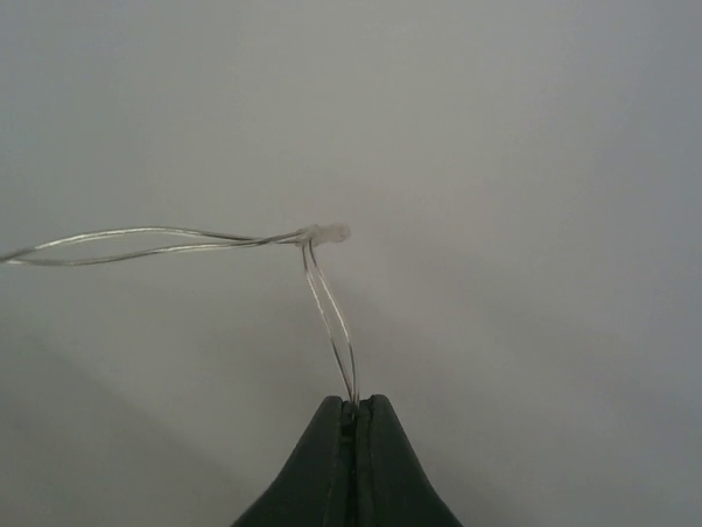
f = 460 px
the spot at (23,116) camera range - 23.2 centimeters
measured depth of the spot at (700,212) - 17.9 centimeters
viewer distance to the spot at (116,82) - 21.9 centimeters
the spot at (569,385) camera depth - 20.0 centimeters
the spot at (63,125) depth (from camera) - 22.8 centimeters
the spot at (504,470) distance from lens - 21.1 centimeters
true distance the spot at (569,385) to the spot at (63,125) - 27.3 centimeters
